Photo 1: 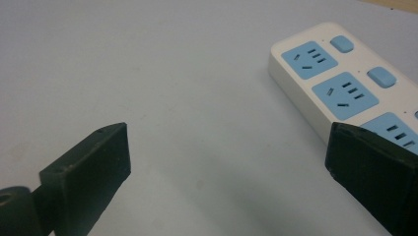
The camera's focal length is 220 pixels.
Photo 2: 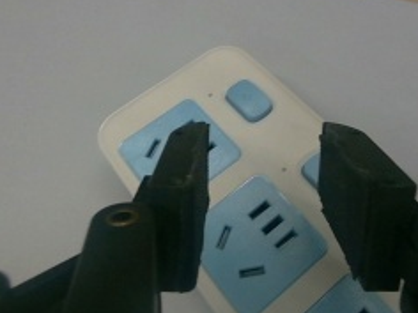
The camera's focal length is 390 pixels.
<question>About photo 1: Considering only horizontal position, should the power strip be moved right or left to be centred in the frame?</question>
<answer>left</answer>
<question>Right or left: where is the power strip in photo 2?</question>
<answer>right</answer>
